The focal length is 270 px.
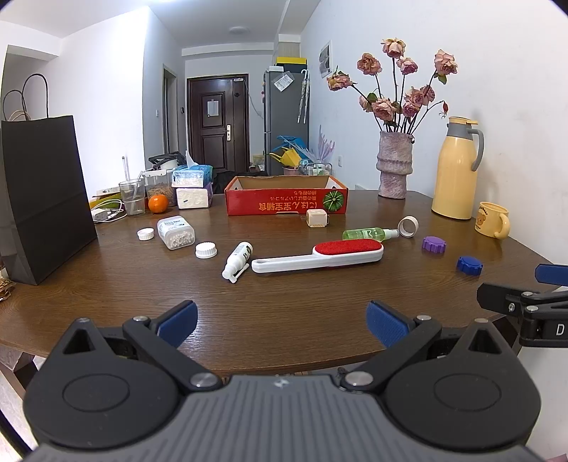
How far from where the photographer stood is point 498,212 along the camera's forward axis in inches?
20.40

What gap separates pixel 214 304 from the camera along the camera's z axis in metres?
0.342

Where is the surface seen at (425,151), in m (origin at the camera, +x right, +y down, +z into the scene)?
(0.639, -0.384, 1.020)

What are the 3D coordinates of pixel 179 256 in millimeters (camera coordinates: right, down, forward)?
(-196, 36, 477)

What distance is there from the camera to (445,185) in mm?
677

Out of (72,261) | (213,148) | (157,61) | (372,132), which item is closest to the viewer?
(72,261)

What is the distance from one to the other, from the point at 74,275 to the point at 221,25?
4.095 meters

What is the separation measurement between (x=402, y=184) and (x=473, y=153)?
302 mm

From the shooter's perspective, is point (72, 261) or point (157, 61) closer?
point (72, 261)

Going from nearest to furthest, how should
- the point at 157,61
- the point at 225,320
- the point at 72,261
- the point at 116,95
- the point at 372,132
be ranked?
1. the point at 225,320
2. the point at 72,261
3. the point at 372,132
4. the point at 116,95
5. the point at 157,61

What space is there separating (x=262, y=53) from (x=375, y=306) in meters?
5.204

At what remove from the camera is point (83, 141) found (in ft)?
7.717

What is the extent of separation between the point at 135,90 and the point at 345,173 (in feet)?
7.949

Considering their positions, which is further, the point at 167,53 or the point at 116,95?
the point at 167,53

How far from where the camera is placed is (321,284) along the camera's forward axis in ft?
1.276

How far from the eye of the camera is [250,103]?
445.9cm

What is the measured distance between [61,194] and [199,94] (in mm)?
4706

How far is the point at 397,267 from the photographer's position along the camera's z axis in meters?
0.431

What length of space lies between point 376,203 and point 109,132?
9.764 feet

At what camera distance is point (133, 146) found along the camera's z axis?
2.521 meters

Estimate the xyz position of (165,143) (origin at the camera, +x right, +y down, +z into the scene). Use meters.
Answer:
(-1.747, -1.389, 3.510)

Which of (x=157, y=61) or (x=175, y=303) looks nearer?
(x=175, y=303)

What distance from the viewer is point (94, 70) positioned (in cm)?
205.1
